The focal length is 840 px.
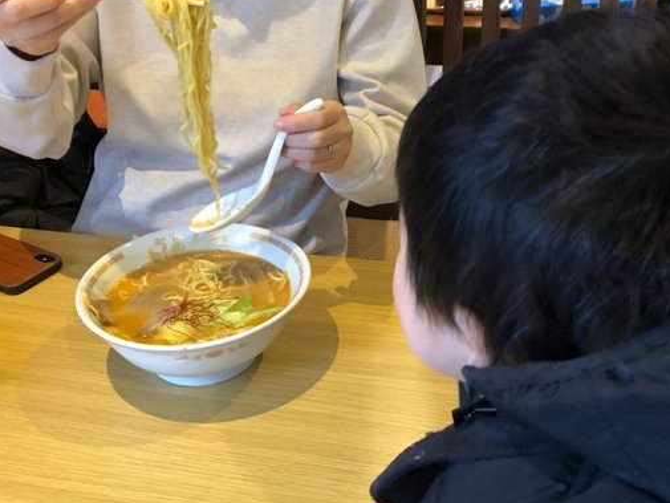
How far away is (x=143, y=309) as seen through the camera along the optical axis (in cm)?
106

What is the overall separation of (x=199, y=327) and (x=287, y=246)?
0.61 feet

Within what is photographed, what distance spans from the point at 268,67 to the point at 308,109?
0.91ft

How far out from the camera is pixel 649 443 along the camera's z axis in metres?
0.53

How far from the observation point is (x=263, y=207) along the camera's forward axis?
142 cm

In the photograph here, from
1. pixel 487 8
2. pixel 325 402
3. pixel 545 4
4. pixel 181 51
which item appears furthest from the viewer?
pixel 545 4

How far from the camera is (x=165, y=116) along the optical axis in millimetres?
1397

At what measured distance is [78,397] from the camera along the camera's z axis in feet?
3.25

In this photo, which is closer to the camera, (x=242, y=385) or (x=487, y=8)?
(x=242, y=385)

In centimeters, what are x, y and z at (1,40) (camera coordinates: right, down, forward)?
(-44, -28, 112)

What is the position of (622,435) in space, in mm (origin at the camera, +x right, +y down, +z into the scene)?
(185, 118, 532)

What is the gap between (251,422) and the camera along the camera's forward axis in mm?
940

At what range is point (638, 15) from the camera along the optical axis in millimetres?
573

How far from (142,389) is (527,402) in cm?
57

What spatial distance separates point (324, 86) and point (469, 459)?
85 centimetres

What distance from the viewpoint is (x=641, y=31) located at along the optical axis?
1.79 ft

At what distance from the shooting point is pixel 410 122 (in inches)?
25.0

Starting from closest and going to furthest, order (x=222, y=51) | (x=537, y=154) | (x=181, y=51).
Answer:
1. (x=537, y=154)
2. (x=181, y=51)
3. (x=222, y=51)

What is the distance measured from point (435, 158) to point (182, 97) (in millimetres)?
696

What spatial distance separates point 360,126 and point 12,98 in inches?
19.8

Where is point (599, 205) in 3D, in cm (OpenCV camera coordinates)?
(16, -3, 50)

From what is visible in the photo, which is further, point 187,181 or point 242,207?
point 187,181

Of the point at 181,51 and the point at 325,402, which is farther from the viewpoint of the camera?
the point at 181,51
